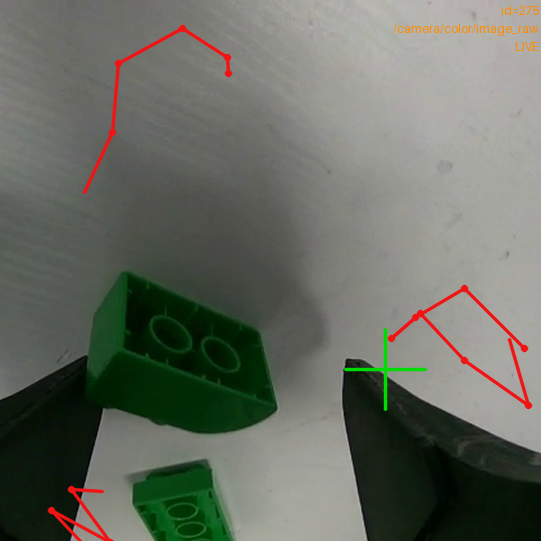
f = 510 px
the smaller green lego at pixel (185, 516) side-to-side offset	0.7 inches left
